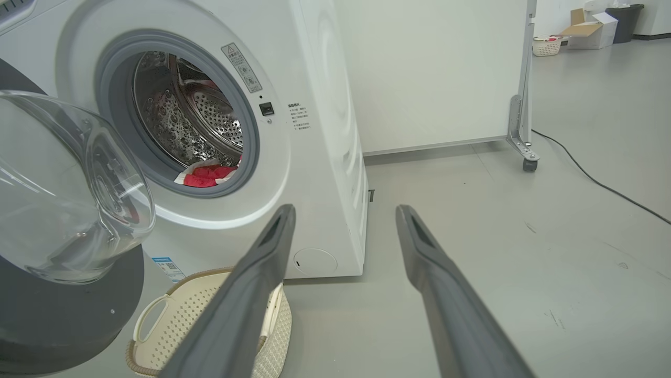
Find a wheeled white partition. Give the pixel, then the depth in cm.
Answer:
(x=445, y=74), 86.0 centimetres
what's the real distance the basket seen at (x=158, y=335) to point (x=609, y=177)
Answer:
around 120.1 centimetres
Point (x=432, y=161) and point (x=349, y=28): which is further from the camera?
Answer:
point (x=432, y=161)
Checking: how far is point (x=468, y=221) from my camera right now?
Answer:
around 69.3 centimetres
